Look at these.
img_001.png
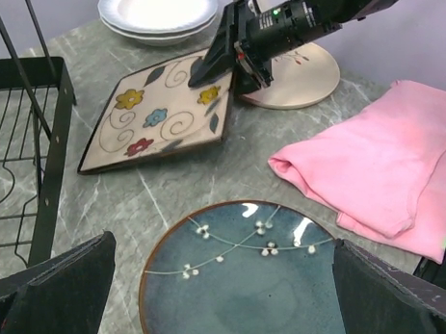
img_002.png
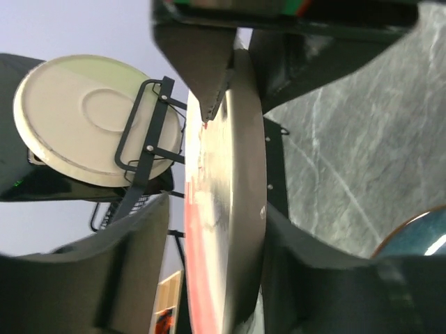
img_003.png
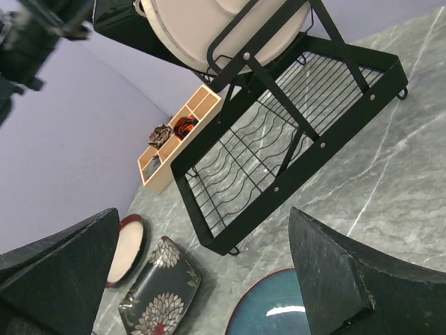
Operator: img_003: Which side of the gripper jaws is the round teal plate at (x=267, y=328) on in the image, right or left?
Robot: right
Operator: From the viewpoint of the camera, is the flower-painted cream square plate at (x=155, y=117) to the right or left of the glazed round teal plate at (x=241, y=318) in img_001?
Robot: left
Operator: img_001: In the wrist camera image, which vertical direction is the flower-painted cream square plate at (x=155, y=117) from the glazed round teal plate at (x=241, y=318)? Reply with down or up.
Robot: up
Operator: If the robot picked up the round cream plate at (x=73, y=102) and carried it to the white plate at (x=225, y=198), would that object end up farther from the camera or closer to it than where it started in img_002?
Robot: closer
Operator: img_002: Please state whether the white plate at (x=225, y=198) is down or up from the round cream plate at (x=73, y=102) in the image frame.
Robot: down
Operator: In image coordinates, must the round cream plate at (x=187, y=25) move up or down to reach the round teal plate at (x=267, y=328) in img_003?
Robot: down
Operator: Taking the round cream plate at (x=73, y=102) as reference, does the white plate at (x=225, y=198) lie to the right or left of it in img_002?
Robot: right
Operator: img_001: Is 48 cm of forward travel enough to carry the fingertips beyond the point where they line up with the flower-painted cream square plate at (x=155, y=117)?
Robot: yes
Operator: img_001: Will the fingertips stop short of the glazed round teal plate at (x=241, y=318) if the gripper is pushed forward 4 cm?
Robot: yes
